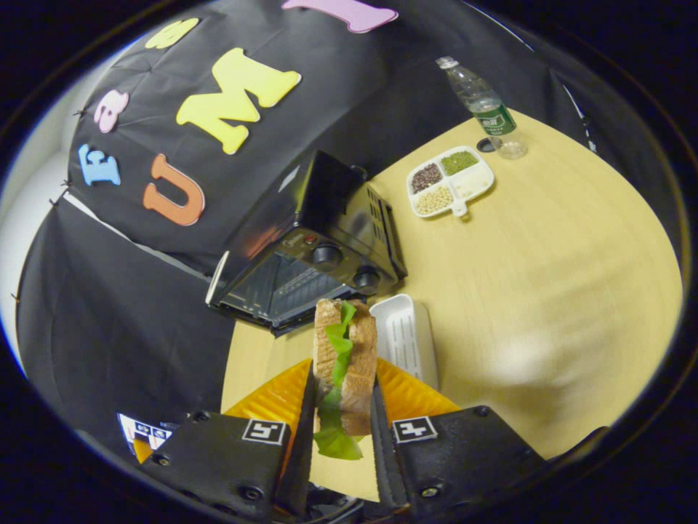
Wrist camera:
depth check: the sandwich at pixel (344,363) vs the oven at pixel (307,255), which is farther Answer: The oven.
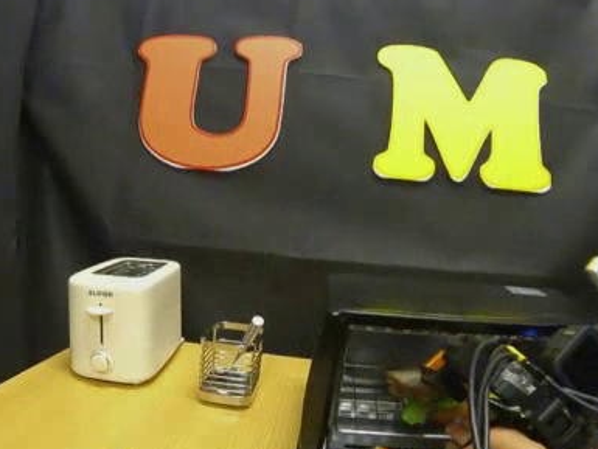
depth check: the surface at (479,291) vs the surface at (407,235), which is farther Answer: The surface at (407,235).
